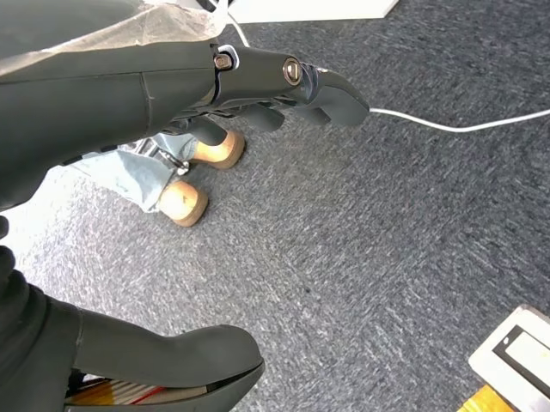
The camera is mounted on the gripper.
**Please determine how far apart the spot at (296, 268) and the spot at (522, 196) are. (Unit: millimetres)**
Somewhere around 403mm.

**Tell me the distance from the viewpoint to the spot at (419, 215). (Unit: millimetres)**
Roughly 668mm from the viewpoint.

**From the camera, how far is the spot at (502, 330) (millimetres)?**
About 522mm.

**Please report the distance between the lens and the spot at (473, 202). (Unit: millimetres)**
I'd estimate 626mm.

**Please verify whether the lens is less than 400mm from the spot at (377, 176).**
no

**Depth estimate for the spot at (296, 268), please. (Unit: millimetres)**
About 758mm.

